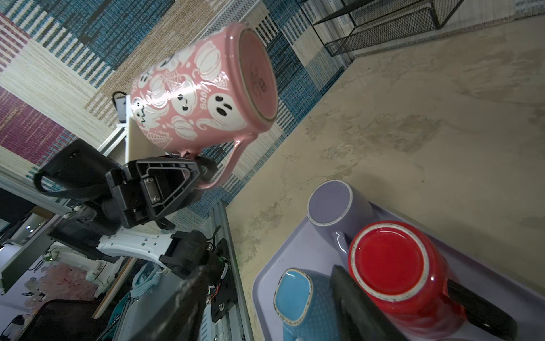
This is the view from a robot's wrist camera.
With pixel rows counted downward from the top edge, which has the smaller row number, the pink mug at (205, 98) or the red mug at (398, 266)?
the pink mug
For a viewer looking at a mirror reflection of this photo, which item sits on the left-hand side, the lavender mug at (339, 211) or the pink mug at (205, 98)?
the lavender mug
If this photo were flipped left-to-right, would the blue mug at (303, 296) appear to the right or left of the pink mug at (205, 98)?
left
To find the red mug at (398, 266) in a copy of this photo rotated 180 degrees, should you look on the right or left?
left
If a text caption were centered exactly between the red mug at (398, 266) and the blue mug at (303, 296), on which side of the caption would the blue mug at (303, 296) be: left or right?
left
